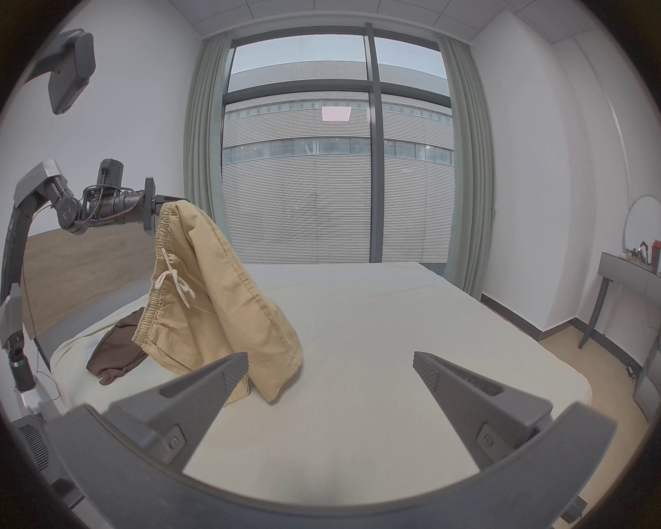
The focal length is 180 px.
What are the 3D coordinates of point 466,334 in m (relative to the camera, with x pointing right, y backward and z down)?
(0.481, -0.509, 0.243)

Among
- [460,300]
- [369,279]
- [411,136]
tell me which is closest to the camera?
[460,300]

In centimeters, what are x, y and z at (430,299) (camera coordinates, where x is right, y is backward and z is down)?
(49.1, -78.7, 16.5)

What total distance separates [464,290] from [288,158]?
1.977 meters

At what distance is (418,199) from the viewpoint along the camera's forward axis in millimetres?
1389

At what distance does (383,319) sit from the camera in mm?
660

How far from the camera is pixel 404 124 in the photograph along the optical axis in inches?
48.37

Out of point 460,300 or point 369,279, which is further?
point 369,279

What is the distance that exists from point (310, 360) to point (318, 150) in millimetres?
1537

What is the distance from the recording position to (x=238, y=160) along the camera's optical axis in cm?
135.1

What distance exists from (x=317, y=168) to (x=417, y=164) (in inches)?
33.66

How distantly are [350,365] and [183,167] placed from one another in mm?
1900

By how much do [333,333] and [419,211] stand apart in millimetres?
1328

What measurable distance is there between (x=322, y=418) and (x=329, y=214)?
1.433 meters

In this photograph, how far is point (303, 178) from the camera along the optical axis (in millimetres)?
1427

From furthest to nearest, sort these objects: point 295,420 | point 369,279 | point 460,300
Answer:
point 369,279 > point 460,300 > point 295,420

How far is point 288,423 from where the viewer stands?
287mm

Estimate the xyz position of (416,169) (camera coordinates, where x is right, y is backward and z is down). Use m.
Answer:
(0.748, -1.326, -0.820)

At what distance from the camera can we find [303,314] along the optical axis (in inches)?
27.75

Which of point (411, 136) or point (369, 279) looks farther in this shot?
point (411, 136)

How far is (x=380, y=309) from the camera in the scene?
0.733 meters

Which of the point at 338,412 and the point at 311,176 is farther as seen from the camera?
the point at 311,176

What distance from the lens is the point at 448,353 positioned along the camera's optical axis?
0.444 m
